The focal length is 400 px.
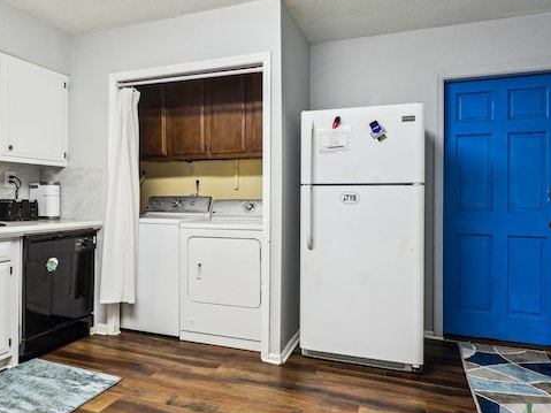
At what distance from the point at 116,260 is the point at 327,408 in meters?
1.90

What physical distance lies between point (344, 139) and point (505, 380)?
5.82ft

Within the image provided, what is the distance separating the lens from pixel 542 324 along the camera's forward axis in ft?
10.4

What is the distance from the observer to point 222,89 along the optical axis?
3.52 meters

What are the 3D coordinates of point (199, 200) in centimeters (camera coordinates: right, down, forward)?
(-71, -5, 365)

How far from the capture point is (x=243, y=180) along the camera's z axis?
3.80m

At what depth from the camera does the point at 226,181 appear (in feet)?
12.6

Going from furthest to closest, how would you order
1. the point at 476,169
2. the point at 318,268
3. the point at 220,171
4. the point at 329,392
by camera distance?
the point at 220,171, the point at 476,169, the point at 318,268, the point at 329,392

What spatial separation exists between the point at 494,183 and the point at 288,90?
69.9 inches

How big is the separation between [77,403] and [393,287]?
1970 millimetres

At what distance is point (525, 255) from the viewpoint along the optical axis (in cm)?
320

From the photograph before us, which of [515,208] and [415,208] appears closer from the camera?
[415,208]

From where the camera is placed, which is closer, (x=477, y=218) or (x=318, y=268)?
(x=318, y=268)

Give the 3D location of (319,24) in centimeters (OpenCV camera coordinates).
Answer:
(34, -144, 320)

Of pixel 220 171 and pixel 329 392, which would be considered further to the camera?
pixel 220 171

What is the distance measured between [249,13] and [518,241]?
265 cm

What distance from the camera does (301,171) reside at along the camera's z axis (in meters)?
2.75

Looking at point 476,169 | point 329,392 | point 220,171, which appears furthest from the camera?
point 220,171

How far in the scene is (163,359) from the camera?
2.71 m

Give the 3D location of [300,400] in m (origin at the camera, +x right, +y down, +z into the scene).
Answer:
(0.14, 1.07, 2.20)

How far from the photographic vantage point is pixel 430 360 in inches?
111

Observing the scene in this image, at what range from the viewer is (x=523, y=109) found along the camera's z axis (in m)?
3.19

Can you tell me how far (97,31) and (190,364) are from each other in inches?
108
